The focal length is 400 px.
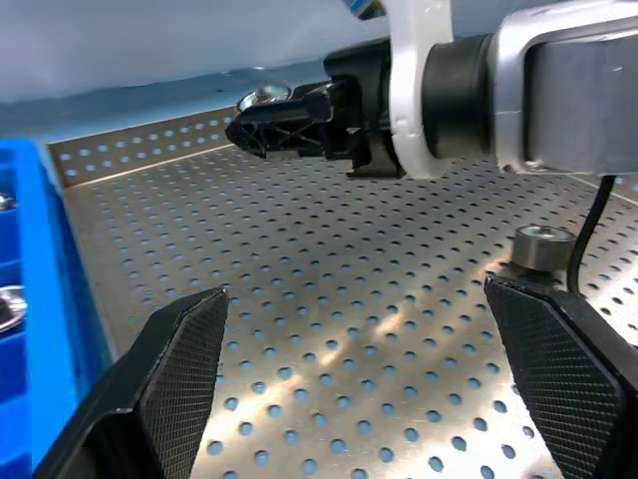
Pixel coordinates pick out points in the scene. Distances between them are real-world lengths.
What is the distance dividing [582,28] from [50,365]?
0.191m

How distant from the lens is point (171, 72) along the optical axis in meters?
0.561

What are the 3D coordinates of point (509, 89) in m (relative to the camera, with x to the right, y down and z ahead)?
(0.061, -0.049, 0.126)

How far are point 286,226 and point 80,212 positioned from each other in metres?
0.169

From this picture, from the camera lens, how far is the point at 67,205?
324 millimetres

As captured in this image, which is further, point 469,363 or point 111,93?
point 111,93

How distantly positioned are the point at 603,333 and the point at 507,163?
8.7 centimetres

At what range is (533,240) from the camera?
26.9 cm

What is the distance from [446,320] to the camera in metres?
0.245

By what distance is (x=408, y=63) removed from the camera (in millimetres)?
141

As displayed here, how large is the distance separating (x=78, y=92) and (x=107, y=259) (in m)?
0.355

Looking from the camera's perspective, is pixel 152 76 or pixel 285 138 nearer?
pixel 285 138

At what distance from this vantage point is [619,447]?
0.061m

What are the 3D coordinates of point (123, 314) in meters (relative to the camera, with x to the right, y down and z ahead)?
(-0.121, 0.044, 0.239)

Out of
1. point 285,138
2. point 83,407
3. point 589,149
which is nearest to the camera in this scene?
point 83,407

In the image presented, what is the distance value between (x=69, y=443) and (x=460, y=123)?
140mm

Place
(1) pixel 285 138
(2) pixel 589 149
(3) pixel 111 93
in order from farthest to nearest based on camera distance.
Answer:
(3) pixel 111 93 > (1) pixel 285 138 > (2) pixel 589 149

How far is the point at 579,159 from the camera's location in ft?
0.395

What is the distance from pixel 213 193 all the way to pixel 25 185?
0.471ft

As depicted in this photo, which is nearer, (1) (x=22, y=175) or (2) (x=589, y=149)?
(2) (x=589, y=149)

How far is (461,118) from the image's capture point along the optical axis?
5.49 inches

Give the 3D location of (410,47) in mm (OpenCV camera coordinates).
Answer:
(32, -69, 139)

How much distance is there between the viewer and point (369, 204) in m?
0.345
